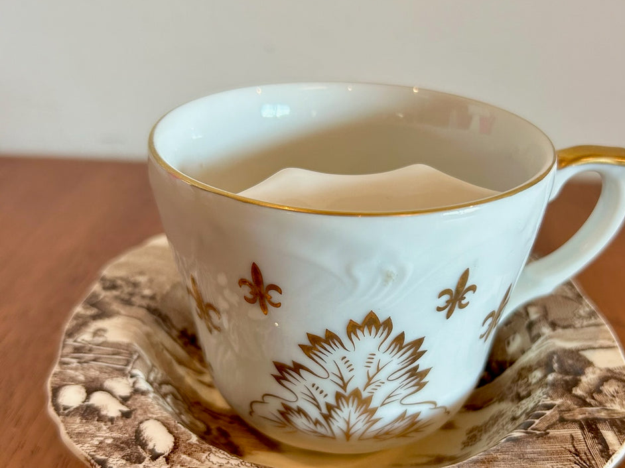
Question: Check which of the surface at (574, 381) and the surface at (152, 282) is farther from the camera.
Answer: the surface at (152, 282)

Question: What's the distance from my viewpoint to the teacup handle in centimetres?
Answer: 21.2 centimeters

Question: Quick one: depth of the surface at (239, 130) in centimetres?
Answer: 23.2 centimeters

